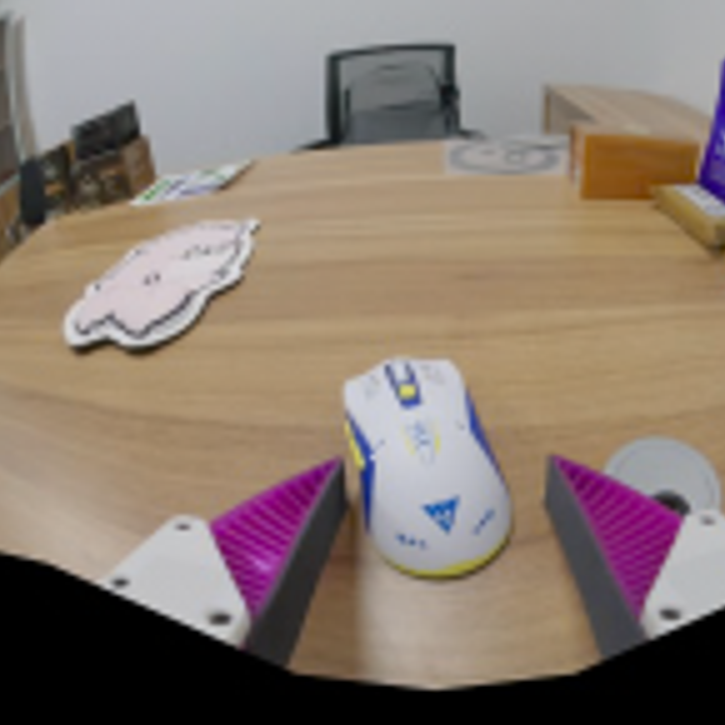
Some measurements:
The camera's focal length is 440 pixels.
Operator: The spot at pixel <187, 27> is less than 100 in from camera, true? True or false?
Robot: true
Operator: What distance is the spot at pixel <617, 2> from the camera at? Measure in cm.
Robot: 100.7 cm.
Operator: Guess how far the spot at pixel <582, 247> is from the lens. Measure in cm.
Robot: It's roughly 33.6 cm from the lens.
